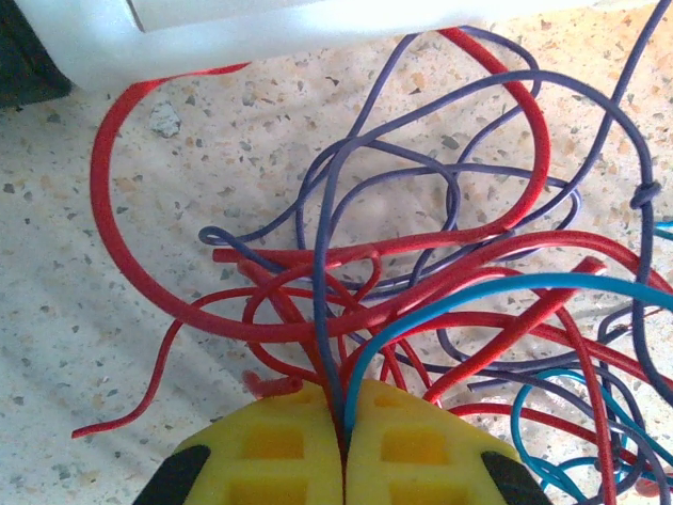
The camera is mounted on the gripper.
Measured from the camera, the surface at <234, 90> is 10.3cm away.
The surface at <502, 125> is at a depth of 11.1cm.
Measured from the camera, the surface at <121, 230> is 10.2cm away.
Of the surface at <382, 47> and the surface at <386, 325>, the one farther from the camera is the surface at <382, 47>.
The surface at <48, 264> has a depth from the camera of 10.1cm.
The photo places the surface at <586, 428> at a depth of 10.9cm.
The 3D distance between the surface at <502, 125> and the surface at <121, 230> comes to 10.2cm.
